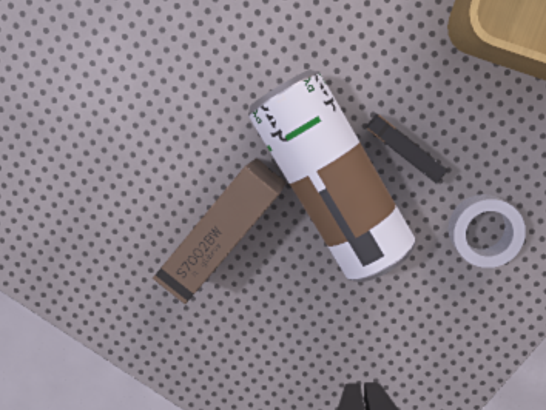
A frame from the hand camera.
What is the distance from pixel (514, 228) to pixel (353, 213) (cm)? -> 12 cm
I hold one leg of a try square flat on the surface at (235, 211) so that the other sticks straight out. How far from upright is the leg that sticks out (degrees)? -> 0 degrees
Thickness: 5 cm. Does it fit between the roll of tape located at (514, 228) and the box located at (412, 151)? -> no
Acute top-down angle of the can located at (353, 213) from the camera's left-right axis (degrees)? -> 58 degrees
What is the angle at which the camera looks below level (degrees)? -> 77 degrees
